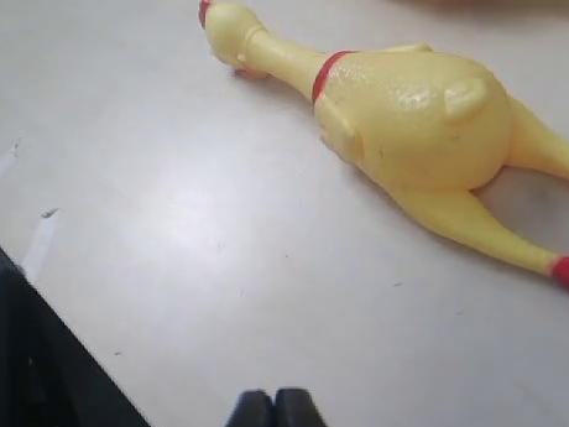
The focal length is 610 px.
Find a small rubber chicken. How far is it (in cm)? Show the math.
Pixel: (417, 116)
Edges: (391, 196), (486, 69)
Size in pixels = √((486 − 391)² + (196 − 69)²) = 159 px
Real size ≈ 8.6 cm
Distance = focal length × real size ÷ size in pixels = 610 × 8.6 ÷ 159 = 33.0 cm
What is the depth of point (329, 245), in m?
0.399
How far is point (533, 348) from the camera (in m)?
0.322
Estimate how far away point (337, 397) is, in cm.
35.0
